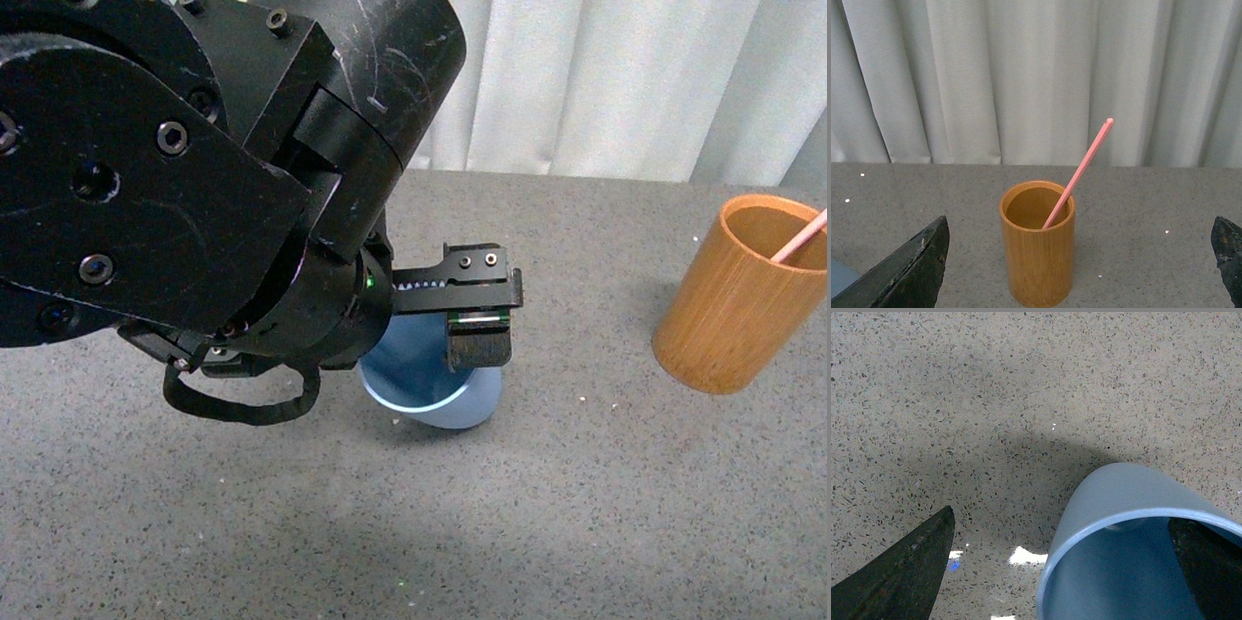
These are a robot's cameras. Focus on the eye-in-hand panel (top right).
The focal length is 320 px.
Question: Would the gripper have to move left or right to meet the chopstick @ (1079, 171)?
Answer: Right.

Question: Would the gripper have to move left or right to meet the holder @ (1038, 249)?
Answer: Left.

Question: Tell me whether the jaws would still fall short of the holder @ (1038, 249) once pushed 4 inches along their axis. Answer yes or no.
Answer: Yes.

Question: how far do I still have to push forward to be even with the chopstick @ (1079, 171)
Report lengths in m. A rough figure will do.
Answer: 0.21 meters.

